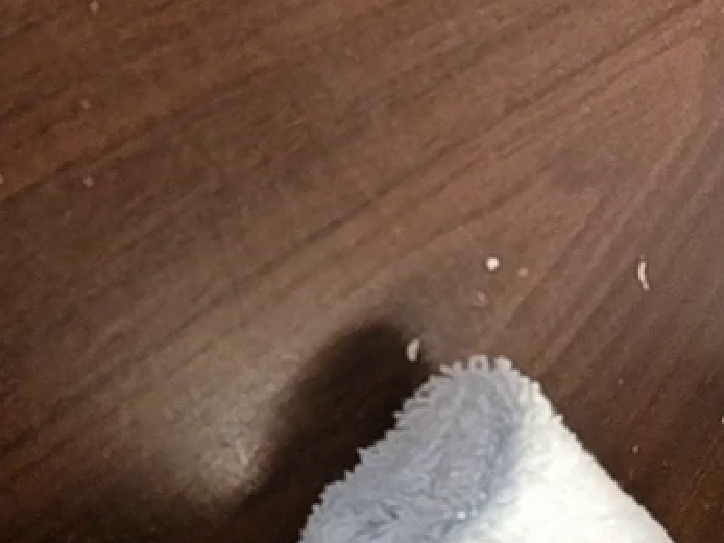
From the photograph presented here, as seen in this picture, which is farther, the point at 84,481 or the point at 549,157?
the point at 549,157

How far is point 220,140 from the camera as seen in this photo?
87 millimetres

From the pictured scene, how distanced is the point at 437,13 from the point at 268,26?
0.031 m

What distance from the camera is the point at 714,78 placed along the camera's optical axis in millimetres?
165

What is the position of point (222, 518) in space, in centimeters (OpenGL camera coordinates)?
(-1.9, -3.3, -9.0)

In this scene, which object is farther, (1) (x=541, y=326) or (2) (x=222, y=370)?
(1) (x=541, y=326)

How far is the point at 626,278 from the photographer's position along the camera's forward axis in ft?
0.467

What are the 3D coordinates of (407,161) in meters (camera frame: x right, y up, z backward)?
(0.007, 0.017, -0.105)

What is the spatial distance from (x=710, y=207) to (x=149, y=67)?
0.144 meters

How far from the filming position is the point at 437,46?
0.107 metres

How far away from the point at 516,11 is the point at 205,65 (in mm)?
61

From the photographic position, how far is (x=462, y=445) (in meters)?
0.095

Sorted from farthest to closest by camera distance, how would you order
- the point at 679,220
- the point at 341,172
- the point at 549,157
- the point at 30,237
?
the point at 679,220, the point at 549,157, the point at 341,172, the point at 30,237

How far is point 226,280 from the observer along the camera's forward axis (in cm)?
8.9

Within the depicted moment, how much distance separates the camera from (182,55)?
0.273 feet

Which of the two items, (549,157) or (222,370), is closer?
(222,370)

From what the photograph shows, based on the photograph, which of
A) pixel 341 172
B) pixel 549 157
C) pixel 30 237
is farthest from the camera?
pixel 549 157

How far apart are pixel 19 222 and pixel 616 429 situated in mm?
124

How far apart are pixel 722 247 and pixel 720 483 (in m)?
0.071

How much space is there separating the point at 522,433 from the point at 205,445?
43 millimetres

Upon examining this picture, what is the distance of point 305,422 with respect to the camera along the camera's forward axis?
9.7 cm

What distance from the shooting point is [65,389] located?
0.077 m

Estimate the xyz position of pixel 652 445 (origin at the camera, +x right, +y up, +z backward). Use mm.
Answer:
(69, -42, -154)
